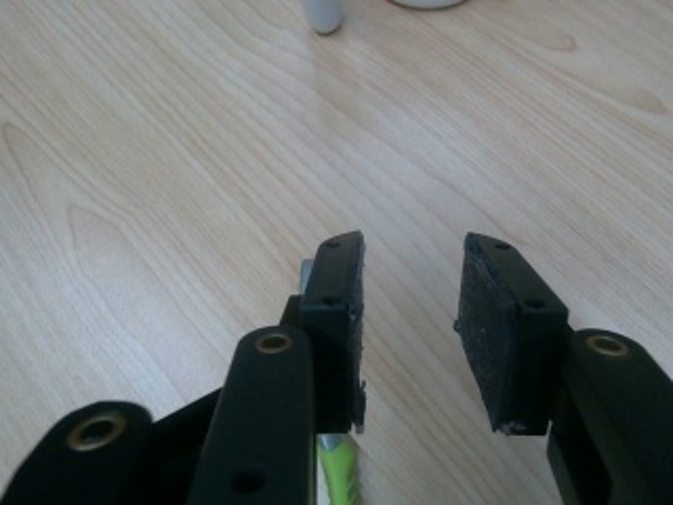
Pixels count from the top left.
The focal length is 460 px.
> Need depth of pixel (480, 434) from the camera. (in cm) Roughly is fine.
16 centimeters.
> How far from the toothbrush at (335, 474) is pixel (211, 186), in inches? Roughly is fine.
5 inches.
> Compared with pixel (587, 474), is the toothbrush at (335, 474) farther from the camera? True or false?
True.
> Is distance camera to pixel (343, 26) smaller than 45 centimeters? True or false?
True.
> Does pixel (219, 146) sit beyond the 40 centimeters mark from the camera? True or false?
False.
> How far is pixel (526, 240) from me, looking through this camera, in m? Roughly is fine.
0.18 meters.
